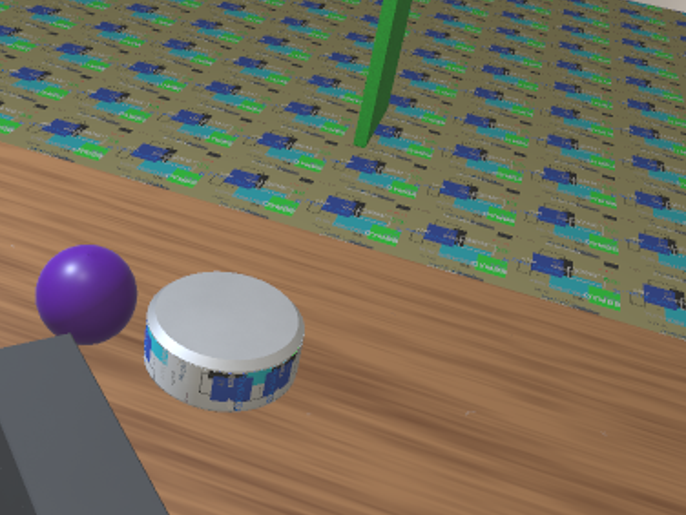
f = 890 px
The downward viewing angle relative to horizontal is 32 degrees.
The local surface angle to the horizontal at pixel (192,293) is 0 degrees.
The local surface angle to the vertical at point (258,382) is 0 degrees.
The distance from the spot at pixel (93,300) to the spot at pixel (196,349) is 60 mm.
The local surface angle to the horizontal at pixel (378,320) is 0 degrees.
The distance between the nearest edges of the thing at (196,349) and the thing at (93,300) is 8 mm.
